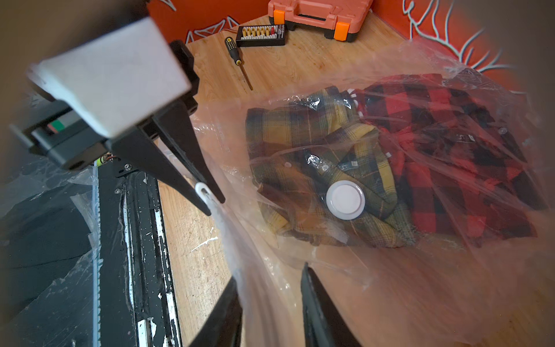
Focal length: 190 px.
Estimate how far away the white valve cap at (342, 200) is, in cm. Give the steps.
Actual span ~ 5.9 cm
Edges: (326, 200), (364, 200)
Span in the image = 364 - 326 = 38 px
Distance from the camera = focal length * actual span / span in the image = 190 * 5.9 / 38 = 29.5 cm
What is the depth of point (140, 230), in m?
0.38
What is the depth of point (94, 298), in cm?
33.1
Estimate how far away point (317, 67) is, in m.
0.52
